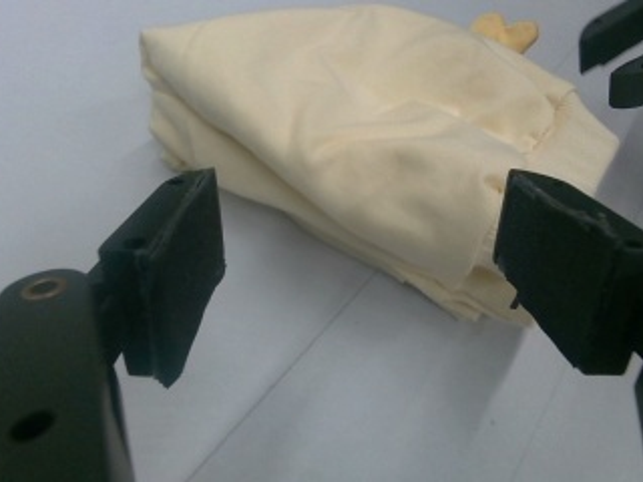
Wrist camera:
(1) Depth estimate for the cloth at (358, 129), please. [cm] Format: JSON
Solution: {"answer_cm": 16.7}
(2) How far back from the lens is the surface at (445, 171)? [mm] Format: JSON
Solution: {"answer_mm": 151}
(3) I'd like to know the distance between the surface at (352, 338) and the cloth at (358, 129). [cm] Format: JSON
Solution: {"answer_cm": 8.7}
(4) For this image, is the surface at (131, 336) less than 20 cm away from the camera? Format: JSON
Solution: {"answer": true}
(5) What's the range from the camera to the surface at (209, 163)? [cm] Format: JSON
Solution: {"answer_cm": 19.3}
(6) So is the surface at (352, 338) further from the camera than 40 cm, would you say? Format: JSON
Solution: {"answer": false}
